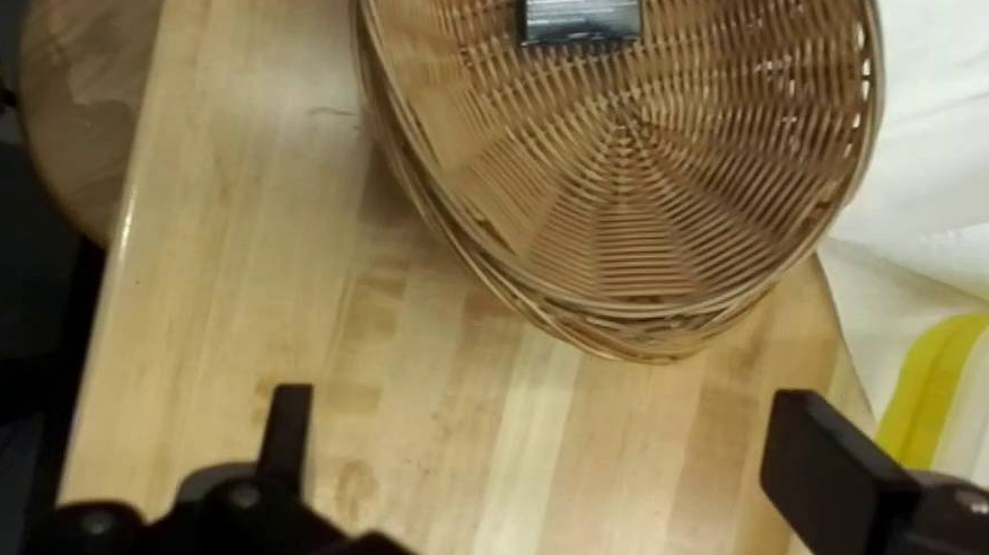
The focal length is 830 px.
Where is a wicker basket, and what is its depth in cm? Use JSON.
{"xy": [663, 174], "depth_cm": 33.2}
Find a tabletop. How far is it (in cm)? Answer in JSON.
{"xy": [257, 209], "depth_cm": 35.3}
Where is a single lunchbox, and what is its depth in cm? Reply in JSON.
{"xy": [939, 399], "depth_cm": 31.1}
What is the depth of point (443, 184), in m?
0.28
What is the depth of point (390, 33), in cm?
28.8
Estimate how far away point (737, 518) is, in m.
0.36
